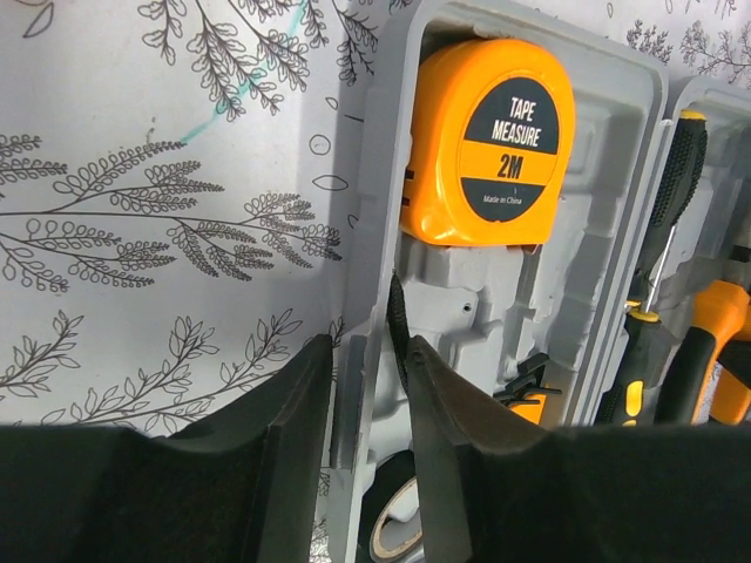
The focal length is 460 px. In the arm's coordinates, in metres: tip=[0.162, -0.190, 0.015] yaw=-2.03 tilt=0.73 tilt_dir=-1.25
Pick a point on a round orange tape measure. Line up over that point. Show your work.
Round orange tape measure: pixel (494, 120)
Where the gripper would land: (354, 334)
Offset right in the picture: about 0.028 m
Offset up in the picture: about 0.070 m
Picture right, in the arm's axes = (cos(yaw), sin(yaw)) = (cos(-2.03), sin(-2.03)) = (-0.443, -0.896)
Picture up, in the arm's axes = (-sin(yaw), cos(yaw)) = (0.896, -0.443)
Move = offset right * picture right + offset up * picture up = 0.028 * (-0.443, -0.896) + 0.070 * (0.896, -0.443) = (0.050, -0.056) m
Goal = tip + move = (0.162, -0.190) + (0.050, -0.056) = (0.212, -0.246) m
Length of the move = sqrt(0.050^2 + (-0.056)^2) = 0.075 m
Lined up before moving (within 0.02 m)? 0.075 >= 0.02, so no
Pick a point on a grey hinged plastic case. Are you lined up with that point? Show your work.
Grey hinged plastic case: pixel (512, 304)
Where the gripper would land: (354, 334)
Offset right in the picture: about 0.059 m
Offset up in the picture: about 0.005 m
Picture right, in the arm's axes = (cos(yaw), sin(yaw)) = (cos(-2.03), sin(-2.03)) = (-0.443, -0.896)
Picture up, in the arm's axes = (-sin(yaw), cos(yaw)) = (0.896, -0.443)
Move = offset right * picture right + offset up * picture up = 0.059 * (-0.443, -0.896) + 0.005 * (0.896, -0.443) = (-0.022, -0.055) m
Goal = tip + move = (0.162, -0.190) + (-0.022, -0.055) = (0.140, -0.245) m
Length of the move = sqrt((-0.022)^2 + (-0.055)^2) = 0.059 m
Lined up (within 0.02 m)? 0.059 >= 0.02, so no
